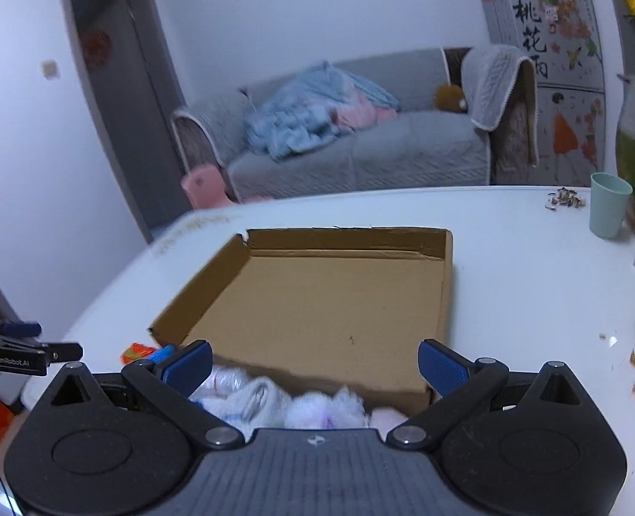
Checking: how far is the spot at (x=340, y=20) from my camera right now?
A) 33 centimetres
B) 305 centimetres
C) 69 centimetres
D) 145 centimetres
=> D
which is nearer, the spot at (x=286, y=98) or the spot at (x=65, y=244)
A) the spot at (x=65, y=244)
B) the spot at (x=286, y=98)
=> A
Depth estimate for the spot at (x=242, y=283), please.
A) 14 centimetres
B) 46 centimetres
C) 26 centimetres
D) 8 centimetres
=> B
